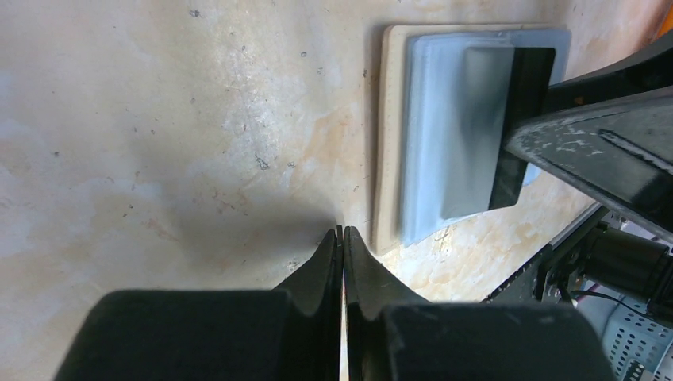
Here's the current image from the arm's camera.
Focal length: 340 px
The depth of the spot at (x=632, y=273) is 13 inches.
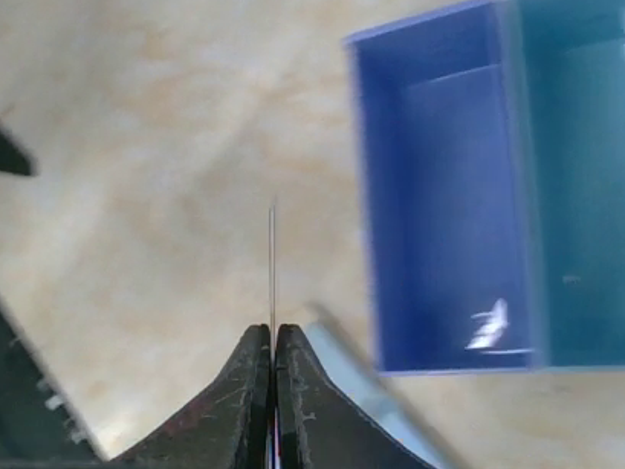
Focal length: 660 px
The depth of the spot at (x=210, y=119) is 18 inches.
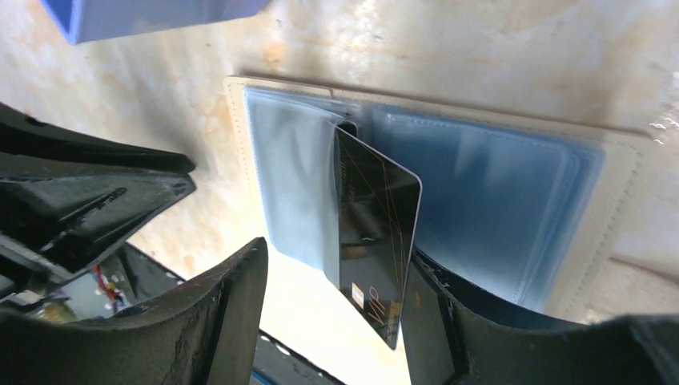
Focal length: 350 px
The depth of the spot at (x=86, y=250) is 7 inches.
